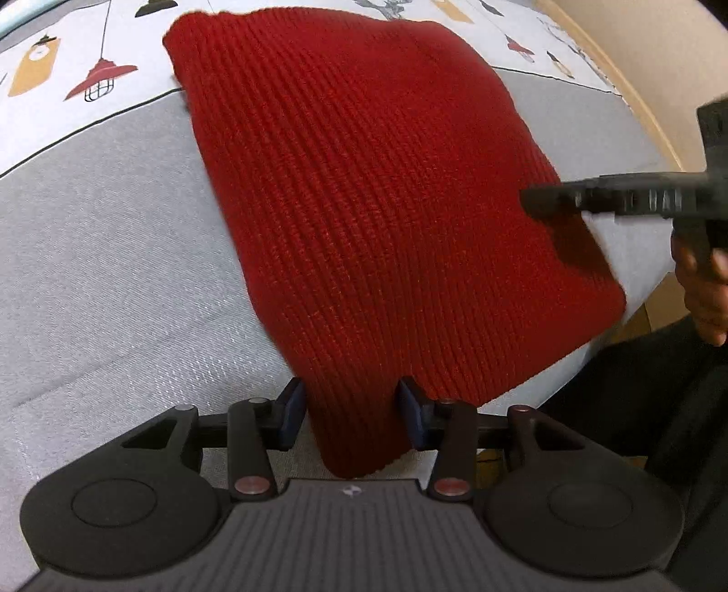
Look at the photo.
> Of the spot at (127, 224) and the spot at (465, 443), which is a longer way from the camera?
the spot at (127, 224)
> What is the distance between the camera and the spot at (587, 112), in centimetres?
around 42.2 centimetres
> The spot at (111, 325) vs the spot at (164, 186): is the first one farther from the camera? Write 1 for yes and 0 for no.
0
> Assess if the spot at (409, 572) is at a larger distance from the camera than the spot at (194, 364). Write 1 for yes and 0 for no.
0
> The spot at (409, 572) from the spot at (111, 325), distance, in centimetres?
around 19.8 centimetres
